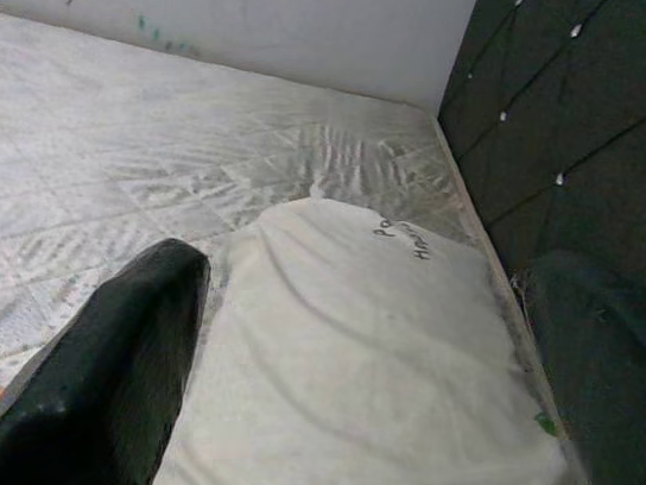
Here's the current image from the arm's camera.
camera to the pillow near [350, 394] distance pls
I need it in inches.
14.1 inches
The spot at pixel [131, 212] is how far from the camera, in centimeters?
74.9 centimeters
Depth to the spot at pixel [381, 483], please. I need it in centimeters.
30.9 centimeters
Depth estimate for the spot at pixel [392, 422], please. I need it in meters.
0.344 meters
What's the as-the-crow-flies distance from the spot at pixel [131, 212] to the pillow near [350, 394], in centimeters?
53.0 centimeters
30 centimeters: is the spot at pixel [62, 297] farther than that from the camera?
Yes
